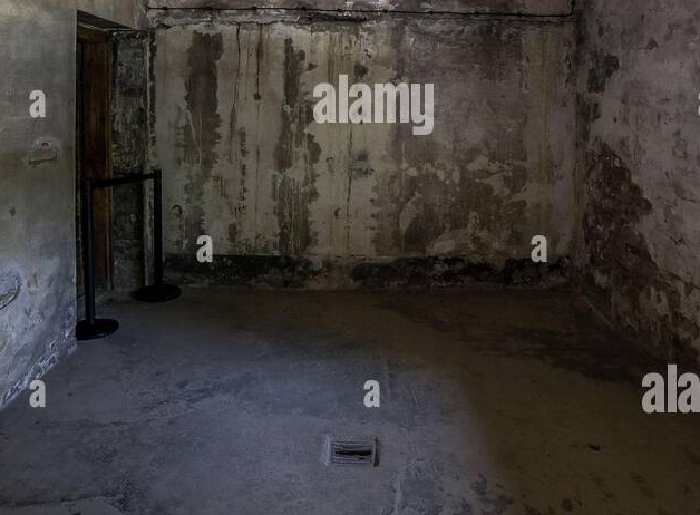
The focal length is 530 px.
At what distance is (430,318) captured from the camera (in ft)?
13.3

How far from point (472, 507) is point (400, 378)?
39.6 inches

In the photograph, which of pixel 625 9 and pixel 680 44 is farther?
pixel 625 9

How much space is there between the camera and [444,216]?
447cm

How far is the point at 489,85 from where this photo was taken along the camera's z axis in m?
4.19

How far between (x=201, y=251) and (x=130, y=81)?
60.5 inches

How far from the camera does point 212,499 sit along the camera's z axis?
2.28 m

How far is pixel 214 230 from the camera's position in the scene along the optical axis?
4590 millimetres

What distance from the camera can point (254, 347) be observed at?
3.58m

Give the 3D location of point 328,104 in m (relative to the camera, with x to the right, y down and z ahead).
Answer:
(-0.17, -1.33, 4.27)

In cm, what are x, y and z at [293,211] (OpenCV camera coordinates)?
(-46, -45, 451)

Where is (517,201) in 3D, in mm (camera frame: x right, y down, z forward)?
(1451, -529, 4407)

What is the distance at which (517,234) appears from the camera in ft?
14.7

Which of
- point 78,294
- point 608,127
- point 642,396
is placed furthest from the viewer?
point 78,294

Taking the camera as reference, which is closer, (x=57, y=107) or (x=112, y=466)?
(x=112, y=466)

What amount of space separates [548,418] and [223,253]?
2908 mm

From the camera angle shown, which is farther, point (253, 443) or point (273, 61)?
point (273, 61)

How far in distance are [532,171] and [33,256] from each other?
11.9ft

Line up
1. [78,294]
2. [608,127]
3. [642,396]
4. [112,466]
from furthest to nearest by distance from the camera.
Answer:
[78,294], [608,127], [642,396], [112,466]

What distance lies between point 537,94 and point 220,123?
2.70 m

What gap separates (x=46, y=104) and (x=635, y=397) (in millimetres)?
3618

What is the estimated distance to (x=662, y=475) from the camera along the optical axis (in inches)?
92.6

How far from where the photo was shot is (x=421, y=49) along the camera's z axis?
4.12 m
